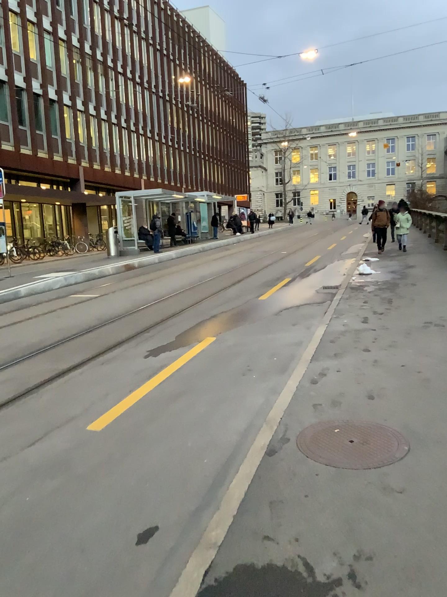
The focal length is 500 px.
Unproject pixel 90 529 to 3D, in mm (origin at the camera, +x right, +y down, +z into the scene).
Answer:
(-735, 1322, 2766)

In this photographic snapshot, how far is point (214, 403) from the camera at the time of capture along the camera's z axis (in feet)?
14.8

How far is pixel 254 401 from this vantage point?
4.45 meters

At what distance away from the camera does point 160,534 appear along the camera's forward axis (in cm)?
267

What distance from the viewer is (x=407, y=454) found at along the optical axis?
313 centimetres

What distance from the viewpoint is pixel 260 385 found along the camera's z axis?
484cm

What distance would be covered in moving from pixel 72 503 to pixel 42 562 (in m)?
0.52

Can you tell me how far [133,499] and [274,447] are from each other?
999 millimetres

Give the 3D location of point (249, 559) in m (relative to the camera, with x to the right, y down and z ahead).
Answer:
(0.12, 1.25, 2.31)

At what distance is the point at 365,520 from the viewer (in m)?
2.52

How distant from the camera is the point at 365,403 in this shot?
157 inches

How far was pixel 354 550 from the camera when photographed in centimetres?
231

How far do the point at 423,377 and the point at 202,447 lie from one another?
6.87ft

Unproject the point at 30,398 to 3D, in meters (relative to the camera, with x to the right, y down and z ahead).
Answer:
(-1.87, 1.04, 4.83)

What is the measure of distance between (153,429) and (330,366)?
192 cm

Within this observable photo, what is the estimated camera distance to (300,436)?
3531 mm
